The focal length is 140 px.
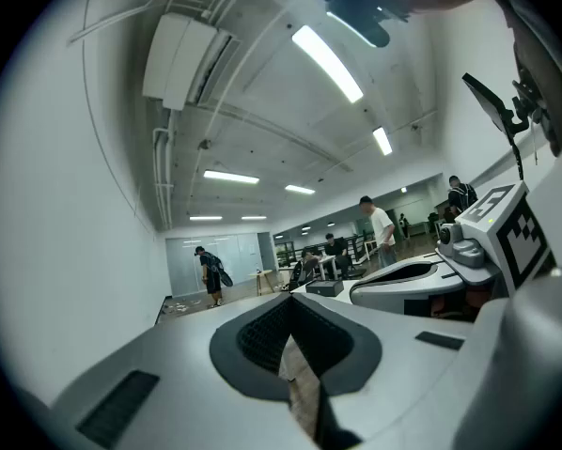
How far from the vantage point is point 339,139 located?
117.80 inches

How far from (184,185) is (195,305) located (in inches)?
140.74

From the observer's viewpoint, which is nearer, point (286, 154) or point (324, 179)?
point (286, 154)

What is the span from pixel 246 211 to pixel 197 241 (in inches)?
102.91

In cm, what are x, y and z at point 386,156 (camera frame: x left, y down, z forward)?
(-332.0, -218.4, 357.0)

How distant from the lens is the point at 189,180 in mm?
3826

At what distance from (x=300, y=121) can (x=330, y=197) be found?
336.6 centimetres

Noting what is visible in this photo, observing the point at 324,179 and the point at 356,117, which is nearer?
the point at 356,117

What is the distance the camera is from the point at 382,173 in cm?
376.1

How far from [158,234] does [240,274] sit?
11.956 feet

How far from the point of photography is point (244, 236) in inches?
260.78

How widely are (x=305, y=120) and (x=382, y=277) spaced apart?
3086 mm

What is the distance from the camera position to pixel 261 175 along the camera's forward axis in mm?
4410

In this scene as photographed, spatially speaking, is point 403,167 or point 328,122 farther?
point 403,167

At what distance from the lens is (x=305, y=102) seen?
1.962 metres

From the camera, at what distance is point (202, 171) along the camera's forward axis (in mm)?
3584

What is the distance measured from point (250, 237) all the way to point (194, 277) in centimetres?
302.7

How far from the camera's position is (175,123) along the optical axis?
56.75 inches

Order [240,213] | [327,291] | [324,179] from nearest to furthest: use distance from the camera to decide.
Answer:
[327,291] < [324,179] < [240,213]

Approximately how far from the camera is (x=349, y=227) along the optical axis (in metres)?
5.797

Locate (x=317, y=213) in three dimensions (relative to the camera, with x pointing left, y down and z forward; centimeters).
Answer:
(-147.4, -46.3, 567.5)

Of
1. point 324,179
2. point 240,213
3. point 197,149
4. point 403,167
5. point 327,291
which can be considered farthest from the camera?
point 240,213

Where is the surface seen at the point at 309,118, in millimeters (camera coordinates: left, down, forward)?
(-528, -2047, 2320)
